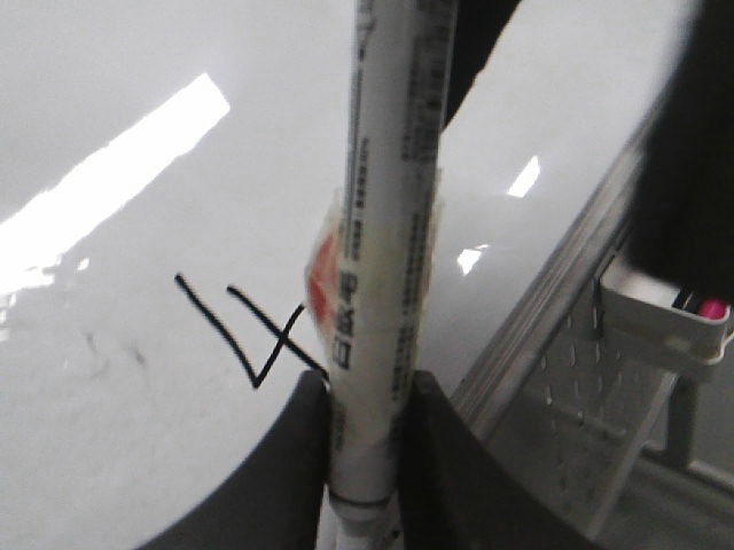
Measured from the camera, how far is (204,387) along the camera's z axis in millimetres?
192

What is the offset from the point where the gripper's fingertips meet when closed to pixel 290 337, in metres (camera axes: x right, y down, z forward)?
(-0.028, -0.002, 0.091)

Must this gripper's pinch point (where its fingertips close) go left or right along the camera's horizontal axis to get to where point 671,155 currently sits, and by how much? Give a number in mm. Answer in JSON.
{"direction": "right", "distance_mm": 27}

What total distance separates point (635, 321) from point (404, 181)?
0.397 metres

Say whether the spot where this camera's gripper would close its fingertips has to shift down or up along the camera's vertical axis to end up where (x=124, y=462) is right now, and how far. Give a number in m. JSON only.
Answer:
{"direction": "down", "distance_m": 0.032}

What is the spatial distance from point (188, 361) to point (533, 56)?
234 millimetres

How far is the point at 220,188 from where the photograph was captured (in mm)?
221

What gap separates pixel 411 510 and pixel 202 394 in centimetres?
11.5

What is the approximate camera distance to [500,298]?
9.46 inches

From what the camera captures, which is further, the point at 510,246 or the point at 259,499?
the point at 510,246

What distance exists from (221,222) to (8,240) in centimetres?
7.0

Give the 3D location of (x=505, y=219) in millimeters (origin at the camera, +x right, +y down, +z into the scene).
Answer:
(63, -15, 257)

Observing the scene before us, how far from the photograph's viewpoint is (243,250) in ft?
0.704

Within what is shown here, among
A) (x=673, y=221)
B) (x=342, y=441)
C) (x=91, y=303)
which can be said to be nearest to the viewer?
(x=673, y=221)

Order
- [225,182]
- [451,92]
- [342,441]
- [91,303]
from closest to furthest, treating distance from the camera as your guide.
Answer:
[342,441] < [451,92] < [91,303] < [225,182]

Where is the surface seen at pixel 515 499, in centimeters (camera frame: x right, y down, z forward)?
(1.9, 3.1, 7.2)

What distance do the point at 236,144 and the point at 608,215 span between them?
0.175 metres

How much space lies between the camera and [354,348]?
0.333 ft

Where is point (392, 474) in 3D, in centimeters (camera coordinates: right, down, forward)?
(0.5, 4.4, 11.1)

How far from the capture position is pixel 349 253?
99 millimetres

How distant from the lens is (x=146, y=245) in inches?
8.04

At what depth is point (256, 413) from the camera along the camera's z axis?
0.194m

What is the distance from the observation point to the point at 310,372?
11.1 centimetres

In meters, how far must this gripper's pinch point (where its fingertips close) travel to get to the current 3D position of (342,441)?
0.012

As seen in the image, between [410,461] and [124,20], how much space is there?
8.76 inches

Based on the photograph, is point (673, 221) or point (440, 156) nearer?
point (673, 221)

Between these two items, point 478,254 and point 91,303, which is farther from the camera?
point 478,254
